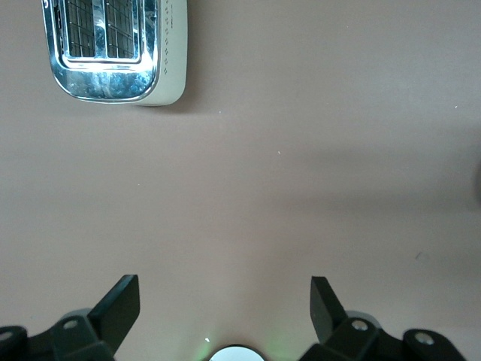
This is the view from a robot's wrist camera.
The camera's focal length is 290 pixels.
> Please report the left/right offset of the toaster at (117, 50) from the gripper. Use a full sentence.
The TCP must translate sideways to align with the toaster at (117, 50), by 16 cm to the left.
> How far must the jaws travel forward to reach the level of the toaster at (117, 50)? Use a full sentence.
The axial distance from the jaws to the toaster at (117, 50) is 25 cm.
